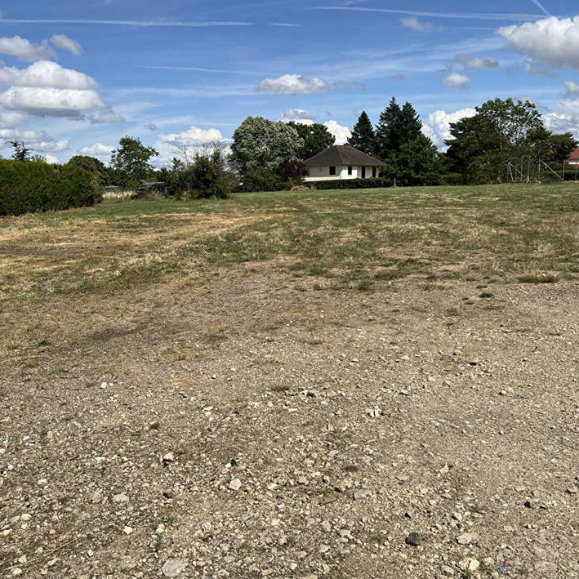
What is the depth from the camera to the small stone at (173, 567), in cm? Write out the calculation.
Opposite edges: (160, 569), (185, 569)
True size across the view: about 11.3 cm
Size in pixels = 185 - 160 = 25 px
Focal length: about 570 px
Distance = focal length * true size / size in pixels = 570 * 11.3 / 25 = 257.6 cm
